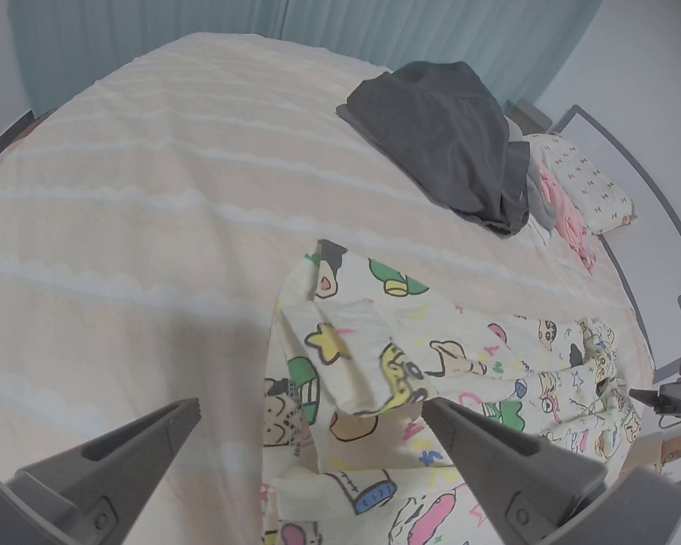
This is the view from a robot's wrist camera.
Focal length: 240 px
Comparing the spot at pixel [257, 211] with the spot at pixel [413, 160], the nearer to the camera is the spot at pixel [257, 211].
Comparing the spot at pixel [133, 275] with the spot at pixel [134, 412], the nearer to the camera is the spot at pixel [134, 412].
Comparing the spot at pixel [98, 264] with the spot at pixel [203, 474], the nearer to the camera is the spot at pixel [203, 474].
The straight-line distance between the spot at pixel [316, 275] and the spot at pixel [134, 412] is 13.3 centimeters.
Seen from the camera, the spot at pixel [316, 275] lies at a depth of 15.7 centimeters.
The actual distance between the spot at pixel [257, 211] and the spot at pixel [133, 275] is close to 9.8 centimeters.
